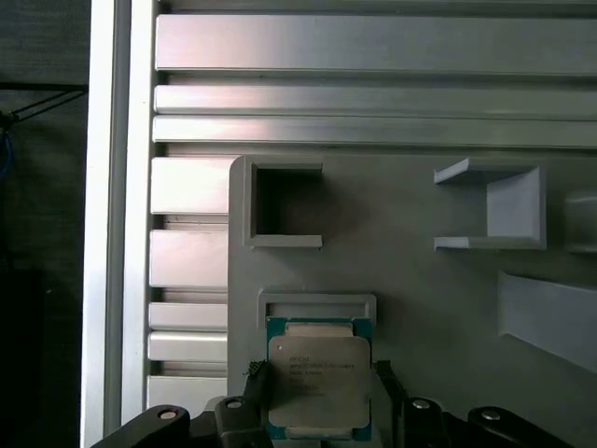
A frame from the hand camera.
[INFO] depth reading for the cpu at pixel (317, 370): 15.2 centimetres
[INFO] closer to viewer the spot at (269, 382) vs the spot at (221, 271): the spot at (269, 382)
[INFO] distance camera to the spot at (537, 93): 19.9 centimetres
[INFO] the spot at (70, 62) depth value: 108.2 centimetres
[INFO] lens-to-spot at (329, 225) distance: 19.4 centimetres
[INFO] the spot at (95, 96) range from camera: 20.4 centimetres
[INFO] spatial distance the cpu at pixel (317, 370) to the spot at (95, 96): 18.6 centimetres
